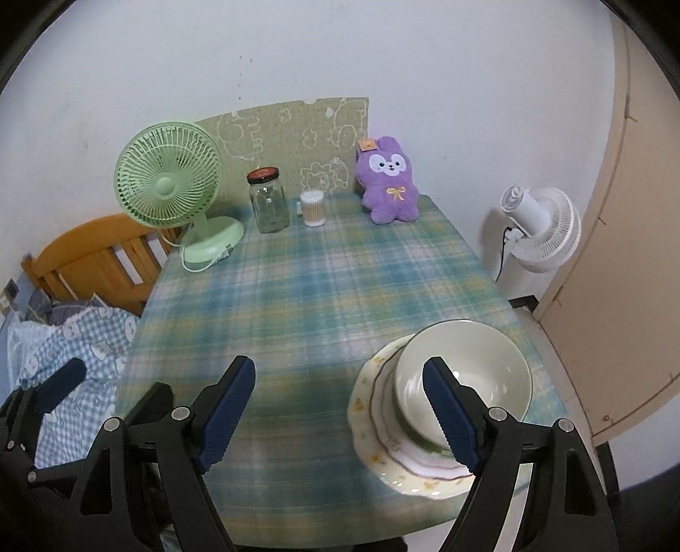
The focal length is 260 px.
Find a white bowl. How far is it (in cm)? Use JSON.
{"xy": [467, 373], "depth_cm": 23.4}
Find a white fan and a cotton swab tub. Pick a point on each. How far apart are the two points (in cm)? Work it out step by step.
White fan: pixel (540, 224), depth ≈ 58.4 cm
Cotton swab tub: pixel (314, 207), depth ≈ 55.8 cm
Gap across the image ≈ 64.7 cm
Depth gap = 58.4 - 55.8 = 2.6 cm
Total distance = √(gap across the image² + depth gap²) = √(64.7² + 2.6²) = 64.8 cm
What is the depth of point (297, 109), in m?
0.503
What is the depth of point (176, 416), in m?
0.067
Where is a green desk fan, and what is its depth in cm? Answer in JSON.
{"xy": [169, 186], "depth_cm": 35.5}
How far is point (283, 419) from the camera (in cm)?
29.9
